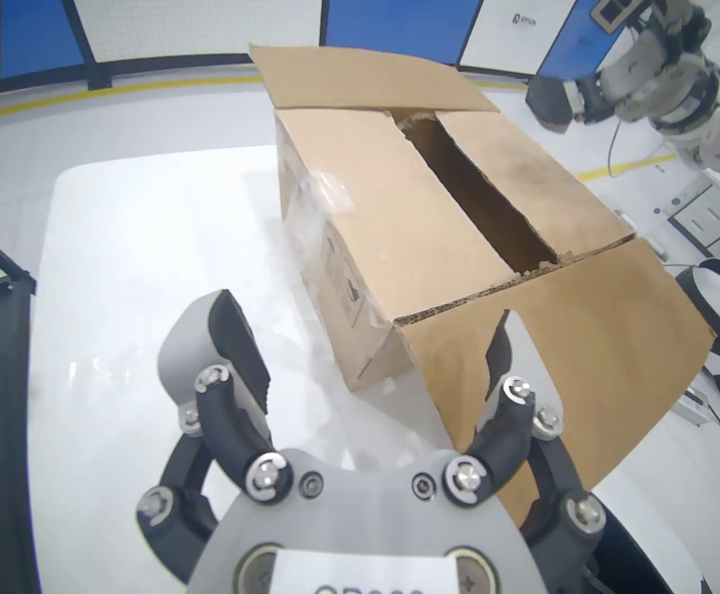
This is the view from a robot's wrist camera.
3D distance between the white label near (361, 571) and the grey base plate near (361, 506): 1.0 cm.
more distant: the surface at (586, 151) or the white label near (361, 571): The surface at (586, 151).
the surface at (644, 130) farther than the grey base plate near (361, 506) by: 356.7 cm.
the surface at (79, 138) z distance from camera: 120.8 cm.
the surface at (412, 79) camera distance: 32.9 cm.
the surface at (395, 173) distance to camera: 22.8 cm.
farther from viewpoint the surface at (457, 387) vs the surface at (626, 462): The surface at (626, 462).
